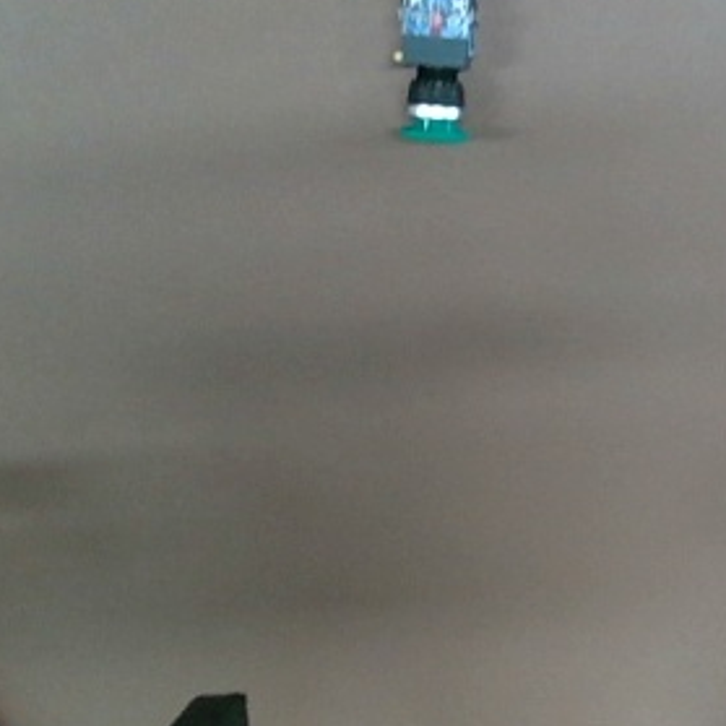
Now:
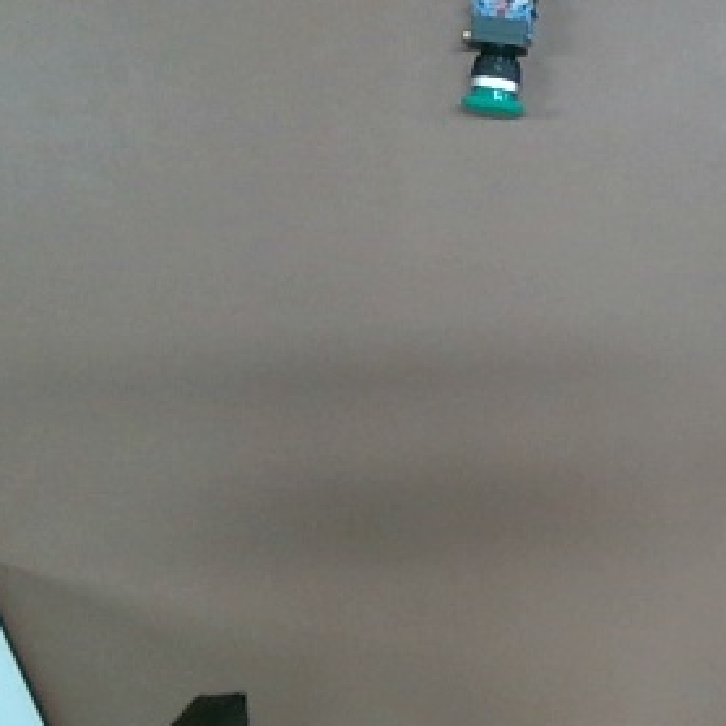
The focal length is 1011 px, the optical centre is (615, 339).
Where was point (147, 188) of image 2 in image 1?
[57, 237]
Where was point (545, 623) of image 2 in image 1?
[531, 654]
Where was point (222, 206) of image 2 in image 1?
[144, 253]
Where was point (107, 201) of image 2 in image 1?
[16, 253]
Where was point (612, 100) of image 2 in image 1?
[568, 115]
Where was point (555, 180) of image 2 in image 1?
[510, 207]
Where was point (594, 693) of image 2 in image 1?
[586, 716]
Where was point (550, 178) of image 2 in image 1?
[504, 205]
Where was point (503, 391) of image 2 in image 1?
[470, 431]
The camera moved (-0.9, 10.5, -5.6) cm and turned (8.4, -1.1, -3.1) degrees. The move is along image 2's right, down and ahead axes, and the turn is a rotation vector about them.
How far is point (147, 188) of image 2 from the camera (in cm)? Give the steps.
In image 1: (57, 237)
Lens distortion: small
Corrected for the turn = (57, 237) rotated by (-8.4, 1.1, 3.1) degrees = (88, 357)
Parallax in y = 357 - 188 = 169 px
Pixels from centre = 357 - 339 = 18 px
Depth = (focal length * move down - pixels from centre * move ahead) / parallax = (1011 * 10.5 - 18 * (-5.6)) / 169 = (10615.5 - (-100.8)) / 169 = 10716.3 / 169 = 63.4 cm
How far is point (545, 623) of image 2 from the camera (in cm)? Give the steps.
In image 1: (531, 654)
Lens distortion: small
Corrected for the turn = (531, 654) rotated by (-8.4, 1.1, 3.1) degrees = (524, 820)
Parallax in y = 820 - 623 = 197 px
Pixels from centre = 820 - 339 = 481 px
Depth = (focal length * move down - pixels from centre * move ahead) / parallax = (1011 * 10.5 - 481 * (-5.6)) / 197 = (10615.5 - (-2693.6)) / 197 = 13309.1 / 197 = 67.6 cm
